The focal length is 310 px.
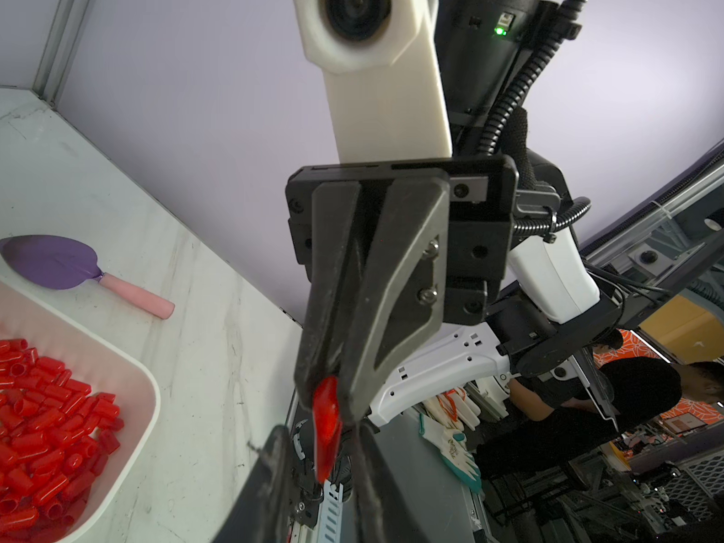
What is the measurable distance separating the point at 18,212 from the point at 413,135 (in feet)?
1.78

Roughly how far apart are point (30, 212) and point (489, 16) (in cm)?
57.2

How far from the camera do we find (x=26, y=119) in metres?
0.46

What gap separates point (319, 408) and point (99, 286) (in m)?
0.47

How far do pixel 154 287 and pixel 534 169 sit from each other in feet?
1.71

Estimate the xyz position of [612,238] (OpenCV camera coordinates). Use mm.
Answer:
(482, -61, 662)

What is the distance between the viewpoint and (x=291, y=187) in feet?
0.47

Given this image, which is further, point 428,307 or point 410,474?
point 410,474

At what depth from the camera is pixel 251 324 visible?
58.2cm

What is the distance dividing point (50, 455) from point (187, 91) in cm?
58.3

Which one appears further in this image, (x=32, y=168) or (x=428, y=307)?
(x=32, y=168)

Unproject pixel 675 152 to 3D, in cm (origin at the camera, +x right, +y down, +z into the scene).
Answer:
(54.8, -19.8, 61.1)

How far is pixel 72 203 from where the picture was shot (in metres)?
0.44

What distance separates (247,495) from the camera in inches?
2.56

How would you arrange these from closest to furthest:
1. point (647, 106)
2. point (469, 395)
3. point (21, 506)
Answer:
point (21, 506) < point (647, 106) < point (469, 395)

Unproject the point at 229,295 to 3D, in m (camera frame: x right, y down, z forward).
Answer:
(-0.264, 0.045, 0.587)

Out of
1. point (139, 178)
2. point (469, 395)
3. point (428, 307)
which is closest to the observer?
point (428, 307)

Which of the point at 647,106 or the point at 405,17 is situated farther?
the point at 647,106

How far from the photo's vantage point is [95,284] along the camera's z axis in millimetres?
390

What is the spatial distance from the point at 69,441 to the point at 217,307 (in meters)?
0.29

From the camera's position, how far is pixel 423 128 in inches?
5.20

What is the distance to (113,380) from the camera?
1.024ft

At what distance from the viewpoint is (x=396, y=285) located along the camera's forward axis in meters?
0.10
